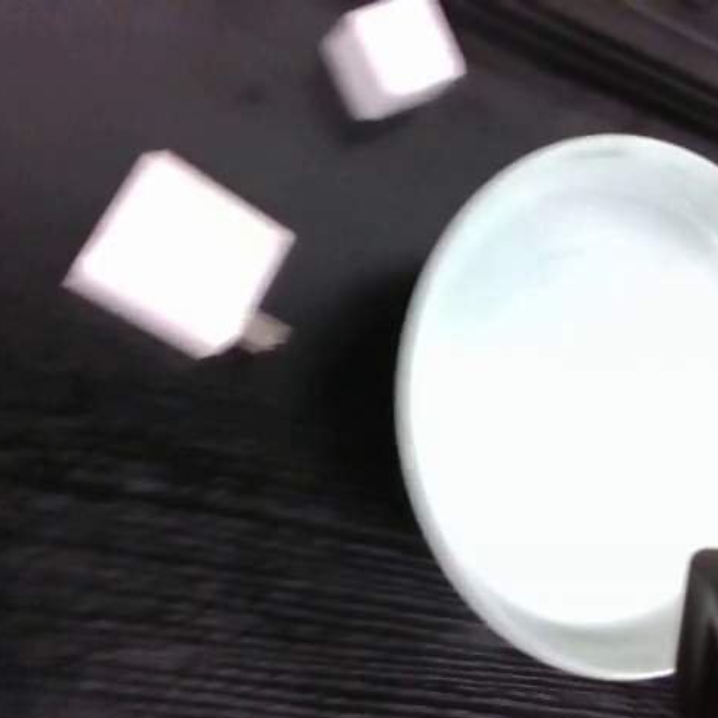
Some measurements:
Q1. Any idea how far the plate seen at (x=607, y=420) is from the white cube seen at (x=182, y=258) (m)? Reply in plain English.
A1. Measured in 3D, the distance from the plate seen at (x=607, y=420) to the white cube seen at (x=182, y=258) is 0.162 m.

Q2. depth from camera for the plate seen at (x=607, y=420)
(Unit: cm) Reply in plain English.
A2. Measured from the camera, the plate seen at (x=607, y=420) is 34.2 cm away.

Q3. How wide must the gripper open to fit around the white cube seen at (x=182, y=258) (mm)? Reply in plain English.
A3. The white cube seen at (x=182, y=258) is approximately 58 mm in width.

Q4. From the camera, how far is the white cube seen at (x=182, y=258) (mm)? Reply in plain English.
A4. The distance from the camera to the white cube seen at (x=182, y=258) is 315 mm.

